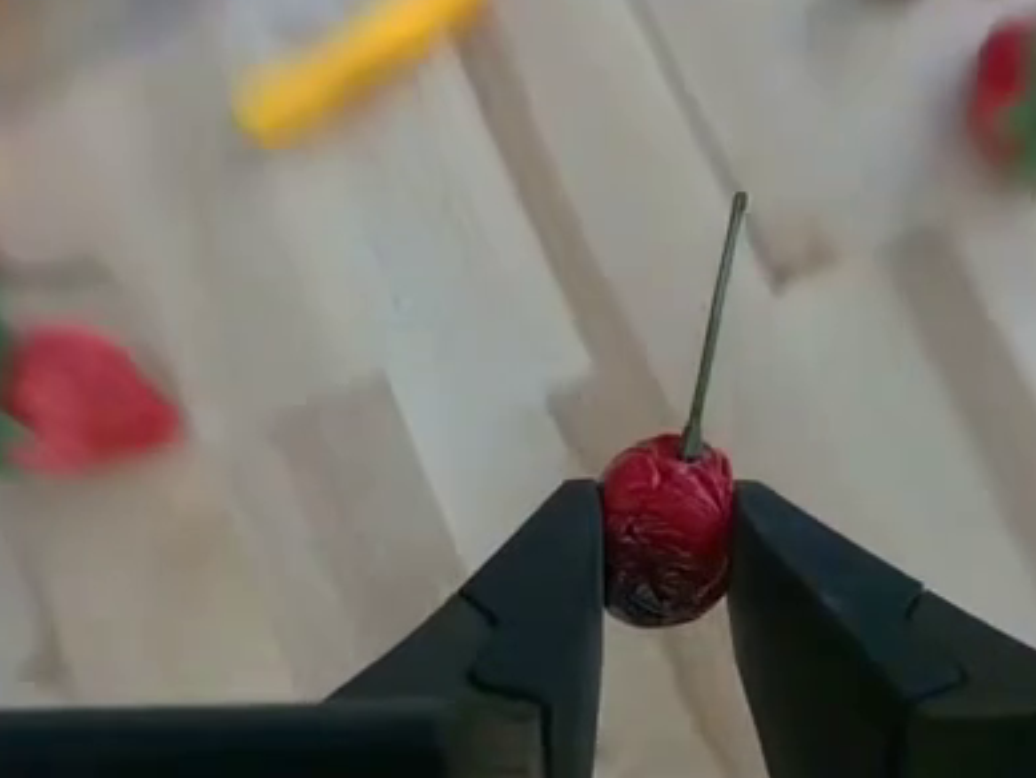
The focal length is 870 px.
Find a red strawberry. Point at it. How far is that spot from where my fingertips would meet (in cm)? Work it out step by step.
Where the fingertips would meet: at (682, 517), depth ≈ 10.9 cm
Red strawberry: at (81, 398), depth ≈ 17.2 cm
Ahead = object depth - fingertip depth = 17.2 - 10.9 = 6.3 cm
Right of the fingertips ≈ -11.4 cm
Down from the fingertips ≈ -1.3 cm
Total distance = √(ahead² + right² + down²) = √(6.3² + (-11.4)² + (-1.3)²) = 13.1 cm
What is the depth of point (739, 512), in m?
0.097
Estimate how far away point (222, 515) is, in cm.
19.1
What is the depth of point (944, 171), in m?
0.200
